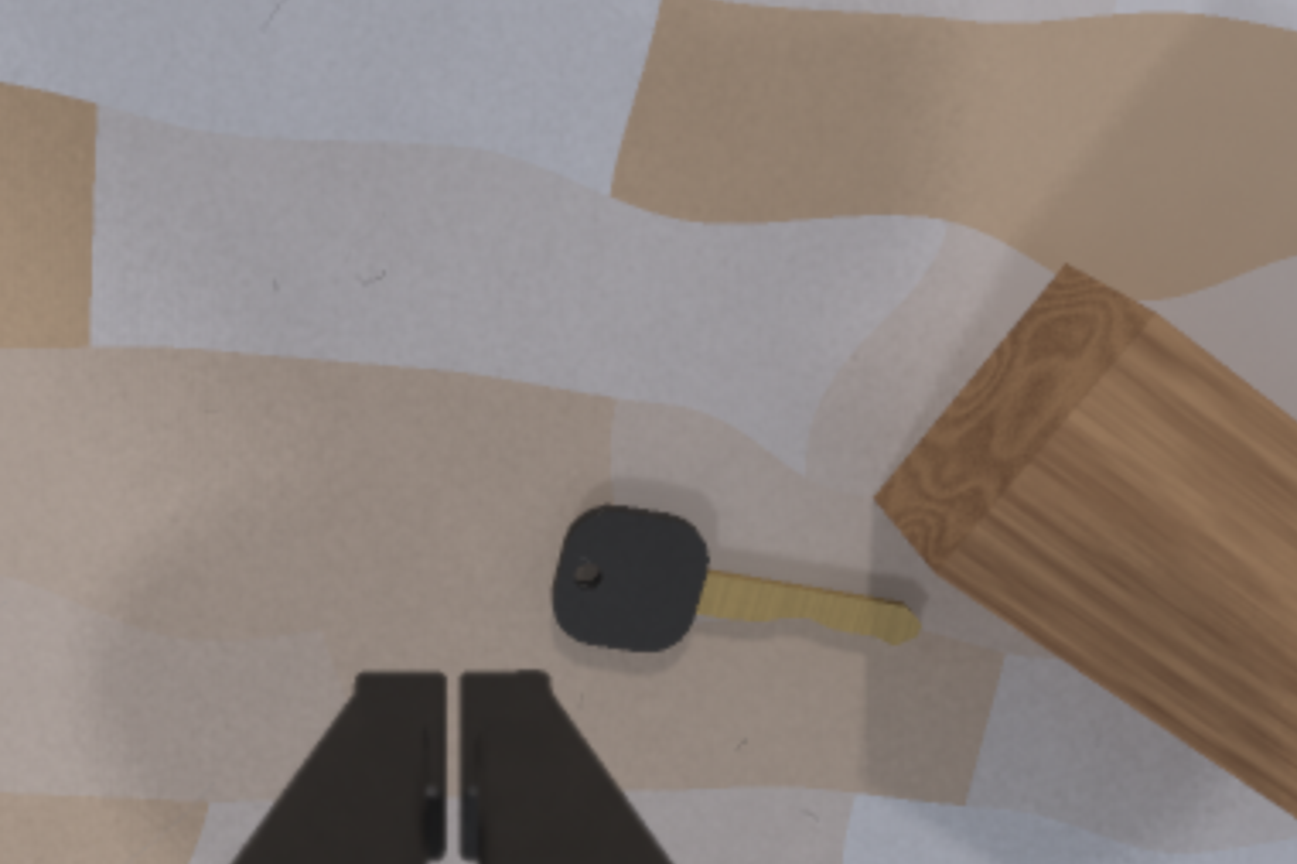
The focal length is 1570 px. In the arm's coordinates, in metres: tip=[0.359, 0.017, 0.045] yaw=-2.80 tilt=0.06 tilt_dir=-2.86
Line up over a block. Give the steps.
Block: at (1244, 589)
Going straight down, the gripper lands at: (423, 442)
Gap right in the image ≈ 0.103 m
Gap up in the image ≈ -0.013 m
Image right, in the arm's axes = (cos(yaw), sin(yaw)) = (cos(-2.80), sin(-2.80)) = (-0.942, -0.335)
Image up, in the arm's axes = (-sin(yaw), cos(yaw)) = (0.335, -0.942)
Move = gap right × image right + gap up × image up = 0.103 × (-0.942, -0.335) + (-0.013) × (0.335, -0.942) = (-0.101, -0.022) m
Target = tip + move = (0.359, 0.017) + (-0.101, -0.022) = (0.258, -0.005) m
Distance to move = √((-0.101)² + (-0.022)²) = 0.103 m
Lined up already (within 0.02 m)? 0.103 ≥ 0.02, so no
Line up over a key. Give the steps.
Key: at (680, 585)
Going straight down, the gripper lands at: (423, 442)
Gap right in the image ≈ 0.036 m
Gap up in the image ≈ -0.021 m
Image right, in the arm's axes = (cos(yaw), sin(yaw)) = (cos(-2.80), sin(-2.80)) = (-0.942, -0.335)
Image up, in the arm's axes = (-sin(yaw), cos(yaw)) = (0.335, -0.942)
Move = gap right × image right + gap up × image up = 0.036 × (-0.942, -0.335) + (-0.021) × (0.335, -0.942) = (-0.041, 0.008) m
Target = tip + move = (0.359, 0.017) + (-0.041, 0.008) = (0.318, 0.025) m
Distance to move = √((-0.041)² + 0.008²) = 0.042 m
Lined up already (within 0.02 m)? 0.042 ≥ 0.02, so no
